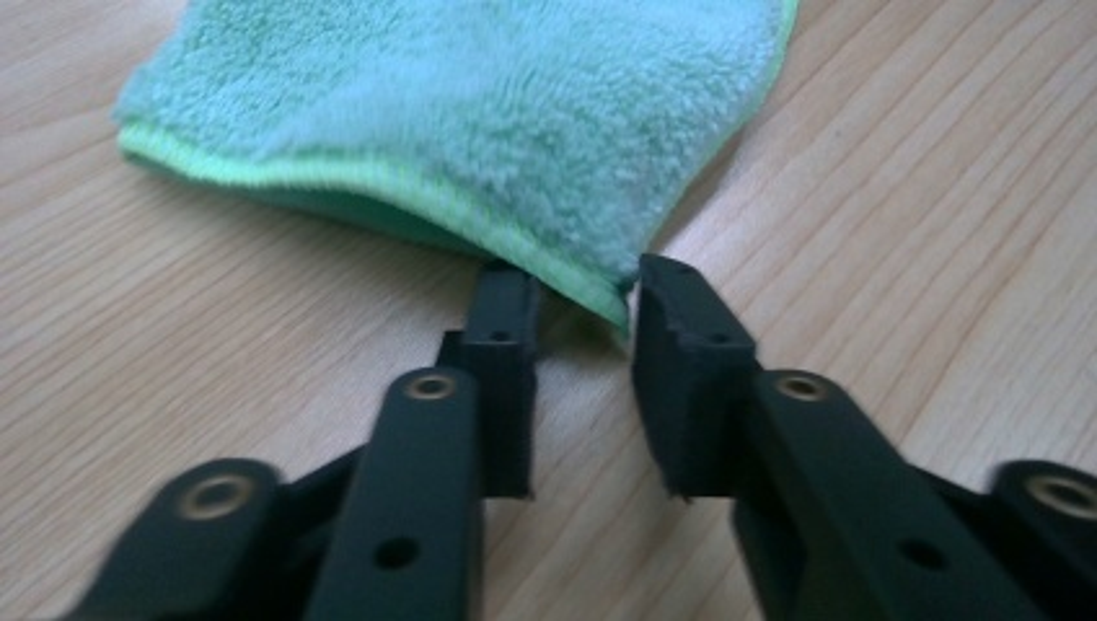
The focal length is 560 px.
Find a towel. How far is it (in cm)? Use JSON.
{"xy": [500, 128], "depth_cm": 9.5}
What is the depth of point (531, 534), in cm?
10.0
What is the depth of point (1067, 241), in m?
0.13
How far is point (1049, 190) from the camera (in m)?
0.13
